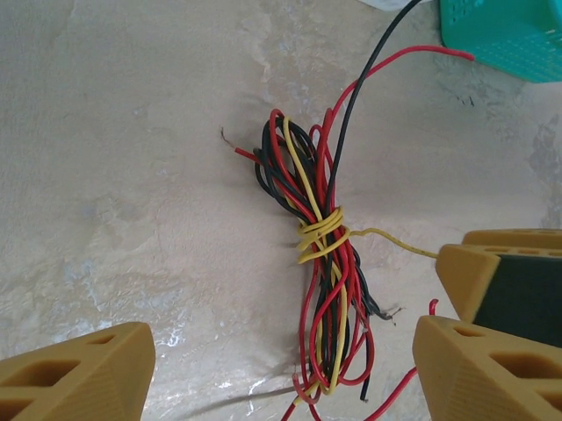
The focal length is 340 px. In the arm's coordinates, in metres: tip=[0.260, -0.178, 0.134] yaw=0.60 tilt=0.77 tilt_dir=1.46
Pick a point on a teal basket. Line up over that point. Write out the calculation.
Teal basket: at (514, 35)
Going straight down, the gripper lands at: (168, 285)
Gap right in the image ≈ 0.257 m
Gap up in the image ≈ 0.199 m
Image right, in the arm's axes = (cos(yaw), sin(yaw)) = (cos(0.60), sin(0.60)) = (0.825, 0.565)
Image up, in the arm's axes = (-sin(yaw), cos(yaw)) = (-0.565, 0.825)
Move = gap right × image right + gap up × image up = 0.257 × (0.825, 0.565) + 0.199 × (-0.565, 0.825) = (0.100, 0.309) m
Target = tip + move = (0.260, -0.178) + (0.100, 0.309) = (0.360, 0.131) m
Distance to move = √(0.100² + 0.309²) = 0.325 m
Lined up before moving (within 0.02 m)? 0.325 ≥ 0.02, so no
